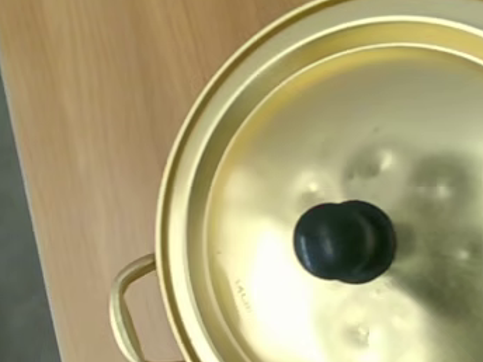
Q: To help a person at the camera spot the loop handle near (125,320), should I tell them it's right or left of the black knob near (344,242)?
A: left
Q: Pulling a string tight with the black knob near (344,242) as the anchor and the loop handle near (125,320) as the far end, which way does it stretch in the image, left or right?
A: left
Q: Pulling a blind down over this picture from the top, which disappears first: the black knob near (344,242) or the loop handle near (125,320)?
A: the black knob
